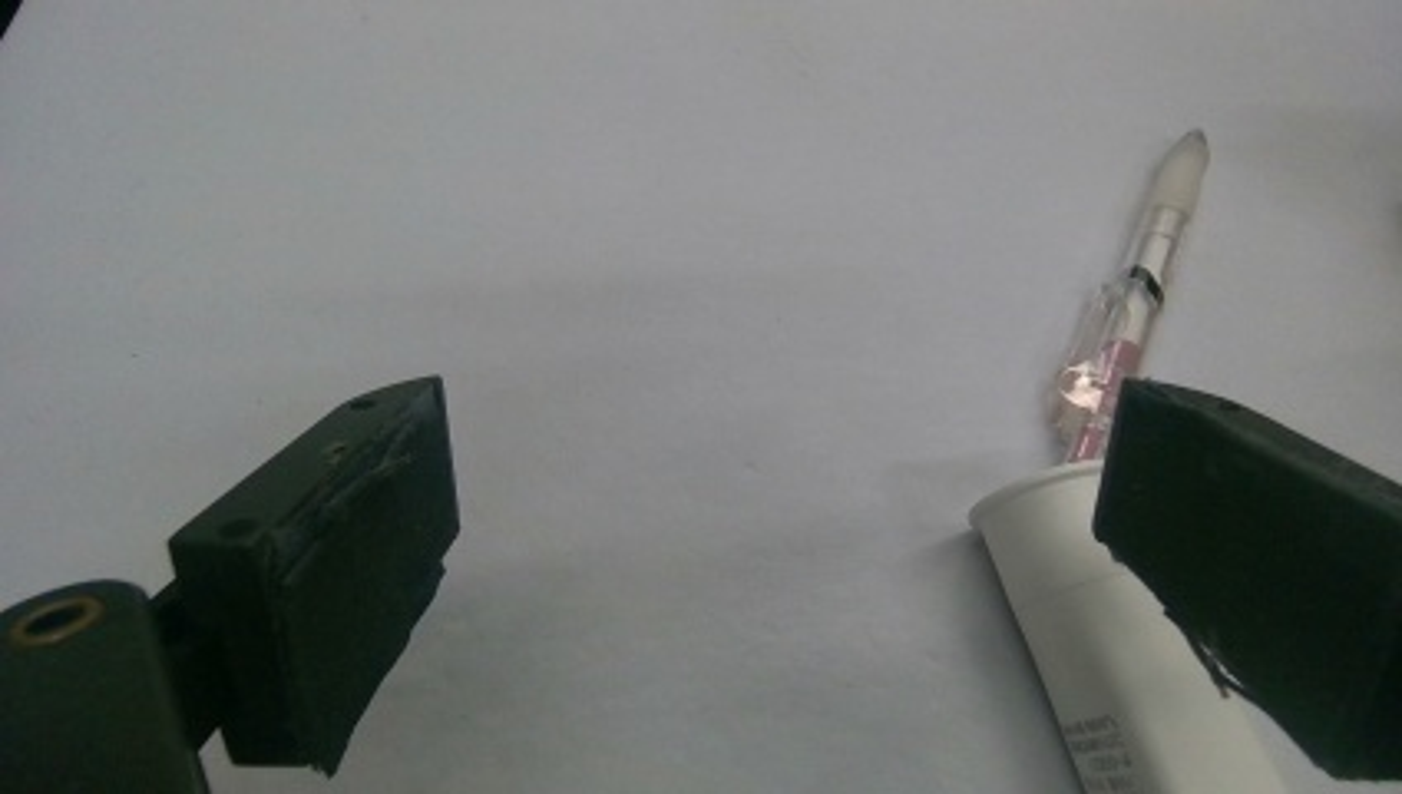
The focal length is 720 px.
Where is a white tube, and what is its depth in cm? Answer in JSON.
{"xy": [1162, 736], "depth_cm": 10.0}
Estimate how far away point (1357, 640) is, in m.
0.062
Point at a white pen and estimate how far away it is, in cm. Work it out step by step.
Position in the image: (1112, 335)
Opposite edges: (1106, 285), (1158, 305)
Size in pixels = √((1158 - 1106)² + (305 - 285)²) = 56 px
Real size ≈ 1.3 cm
Depth = focal length · real size / size in pixels = 720 · 1.3 / 56 = 16.7 cm
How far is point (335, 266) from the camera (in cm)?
14.9
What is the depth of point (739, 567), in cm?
12.6
